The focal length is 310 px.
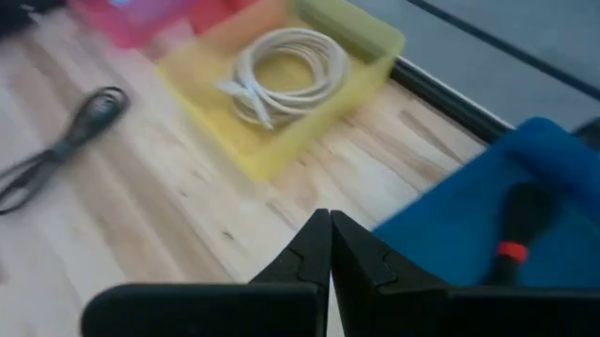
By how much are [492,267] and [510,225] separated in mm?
50

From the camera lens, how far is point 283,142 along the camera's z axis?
31.9cm

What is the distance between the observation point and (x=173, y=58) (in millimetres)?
368

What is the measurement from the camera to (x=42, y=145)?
391 millimetres

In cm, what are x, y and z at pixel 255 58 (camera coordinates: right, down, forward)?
(-5.9, -14.5, 40.6)

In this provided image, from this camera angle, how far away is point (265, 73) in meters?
0.437

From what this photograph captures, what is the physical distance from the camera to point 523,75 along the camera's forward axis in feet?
5.054

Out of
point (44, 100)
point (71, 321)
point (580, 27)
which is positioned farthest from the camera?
point (580, 27)

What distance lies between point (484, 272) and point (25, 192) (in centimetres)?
51.0

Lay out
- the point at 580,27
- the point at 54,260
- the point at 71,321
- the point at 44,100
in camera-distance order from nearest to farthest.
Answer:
the point at 71,321
the point at 54,260
the point at 44,100
the point at 580,27

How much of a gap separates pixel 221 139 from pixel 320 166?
0.119 m

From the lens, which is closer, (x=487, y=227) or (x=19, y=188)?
(x=487, y=227)

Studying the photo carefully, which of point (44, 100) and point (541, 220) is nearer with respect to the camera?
point (541, 220)

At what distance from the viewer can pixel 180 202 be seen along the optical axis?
1.139 feet

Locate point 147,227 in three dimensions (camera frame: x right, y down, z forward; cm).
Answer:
(-16.6, 6.5, 33.3)

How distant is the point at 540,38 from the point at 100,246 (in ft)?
7.176

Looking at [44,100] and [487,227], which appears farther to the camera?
[44,100]

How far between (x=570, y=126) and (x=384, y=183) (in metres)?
1.546

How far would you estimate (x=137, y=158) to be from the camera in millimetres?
377

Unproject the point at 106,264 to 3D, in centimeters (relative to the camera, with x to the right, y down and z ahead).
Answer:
(-20.0, 10.0, 31.6)

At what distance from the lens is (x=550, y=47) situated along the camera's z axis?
1.626 m

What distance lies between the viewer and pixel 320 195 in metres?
0.346

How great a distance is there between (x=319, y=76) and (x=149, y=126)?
23.2cm
